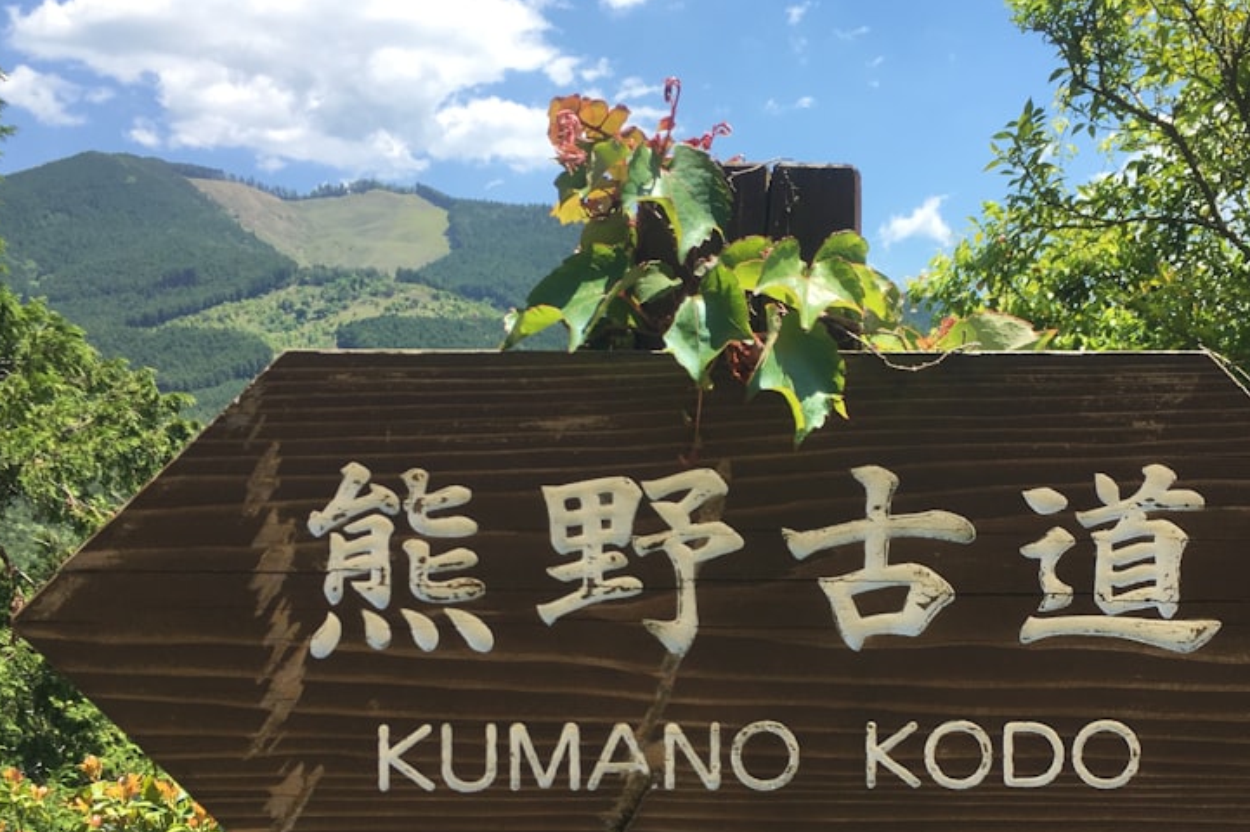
Measure the wooden sign at column 746, row 624 to the green vine at column 713, row 271, straight line. In mm, please. Return JSON.

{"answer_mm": 167}

